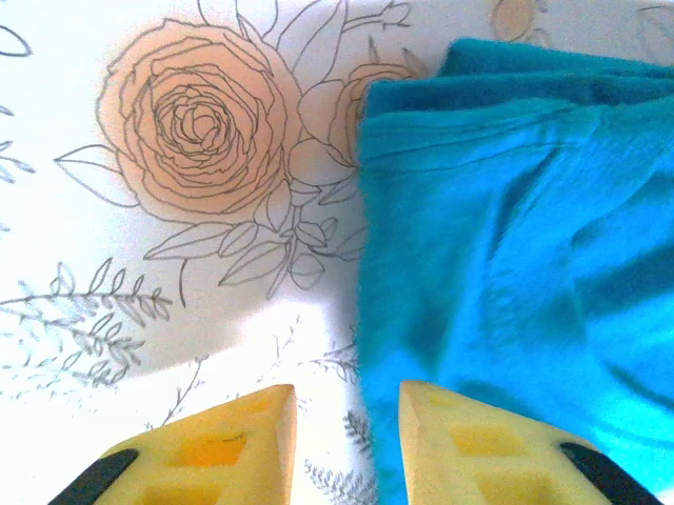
By my estimate, pixel (541, 79) is 94 mm from the camera.
The z-distance from the camera to pixel (318, 270) is 106 mm.
The depth of pixel (232, 249) is 96 mm.
Going straight from pixel (136, 67) to pixel (541, 79) covers 87 mm.
Going straight from pixel (232, 249) to pixel (298, 63) covers 44 mm.
Measured point to point, pixel (459, 160) and pixel (141, 329) are 83 mm apart.
Measured from the camera, pixel (136, 67) is 77 mm away.
The depth of pixel (459, 160) is 92 mm.
